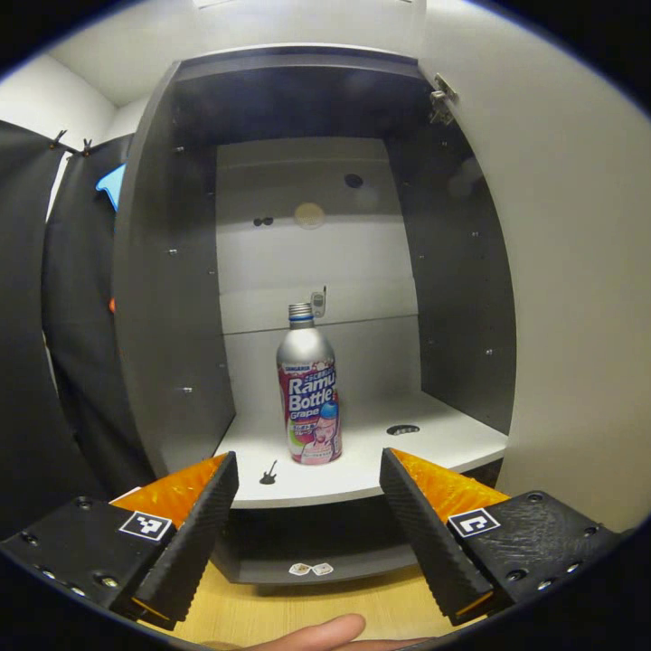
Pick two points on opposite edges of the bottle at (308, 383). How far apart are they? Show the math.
Real size ≈ 5.6 cm
Opposite edges: (280, 386), (334, 381)
Size in pixels = √((334 − 280)² + (386 − 381)²) = 54 px
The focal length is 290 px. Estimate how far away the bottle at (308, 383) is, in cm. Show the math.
Distance = focal length × real size / size in pixels = 290 × 5.6 / 54 = 30.1 cm
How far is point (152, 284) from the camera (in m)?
0.23
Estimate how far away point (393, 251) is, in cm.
50.6
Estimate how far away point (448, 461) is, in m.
0.25
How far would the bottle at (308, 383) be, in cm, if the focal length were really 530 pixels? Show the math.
Distance = focal length × real size / size in pixels = 530 × 5.6 / 54 = 55.0 cm
